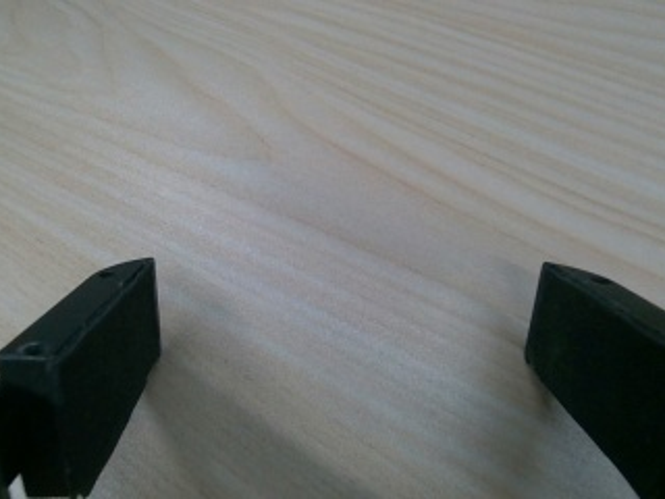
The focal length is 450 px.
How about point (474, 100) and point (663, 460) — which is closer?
point (663, 460)

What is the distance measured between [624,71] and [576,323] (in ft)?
0.38

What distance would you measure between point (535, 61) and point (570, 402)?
0.387 ft

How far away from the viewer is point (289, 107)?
0.14m

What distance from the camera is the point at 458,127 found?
13.7cm

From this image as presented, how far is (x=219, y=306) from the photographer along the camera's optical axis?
10.5 cm

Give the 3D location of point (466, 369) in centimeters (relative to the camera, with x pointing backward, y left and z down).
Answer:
(-10.2, -2.9, 2.6)

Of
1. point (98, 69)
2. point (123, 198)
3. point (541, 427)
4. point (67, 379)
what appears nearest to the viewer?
point (67, 379)

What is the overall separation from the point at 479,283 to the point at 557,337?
0.03 m

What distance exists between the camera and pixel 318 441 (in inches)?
3.66

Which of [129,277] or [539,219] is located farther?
[539,219]

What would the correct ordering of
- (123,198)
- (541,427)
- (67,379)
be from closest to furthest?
1. (67,379)
2. (541,427)
3. (123,198)

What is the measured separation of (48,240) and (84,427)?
69 mm

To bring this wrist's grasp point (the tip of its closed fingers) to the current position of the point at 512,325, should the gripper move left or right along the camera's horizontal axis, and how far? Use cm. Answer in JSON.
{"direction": "right", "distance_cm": 4.1}

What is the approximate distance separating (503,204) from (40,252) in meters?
0.12

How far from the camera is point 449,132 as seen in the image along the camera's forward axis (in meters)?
0.14

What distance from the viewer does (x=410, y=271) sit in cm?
11.3

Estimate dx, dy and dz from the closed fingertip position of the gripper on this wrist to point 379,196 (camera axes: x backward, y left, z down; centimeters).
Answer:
(-1.1, -1.2, -2.1)

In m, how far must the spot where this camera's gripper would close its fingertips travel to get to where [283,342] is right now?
0.02

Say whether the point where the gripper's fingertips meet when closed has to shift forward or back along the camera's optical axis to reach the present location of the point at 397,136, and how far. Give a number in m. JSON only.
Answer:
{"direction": "forward", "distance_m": 0.021}

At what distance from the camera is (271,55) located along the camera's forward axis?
147mm

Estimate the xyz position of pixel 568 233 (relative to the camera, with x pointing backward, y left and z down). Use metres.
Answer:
(-0.121, -0.061, -0.004)

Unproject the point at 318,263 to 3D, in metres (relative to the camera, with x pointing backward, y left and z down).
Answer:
(-0.113, 0.004, 0.003)

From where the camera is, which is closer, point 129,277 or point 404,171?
point 129,277

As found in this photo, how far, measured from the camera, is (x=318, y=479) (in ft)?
0.29

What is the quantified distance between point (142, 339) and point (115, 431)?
0.01m

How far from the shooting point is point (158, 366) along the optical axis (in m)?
0.10
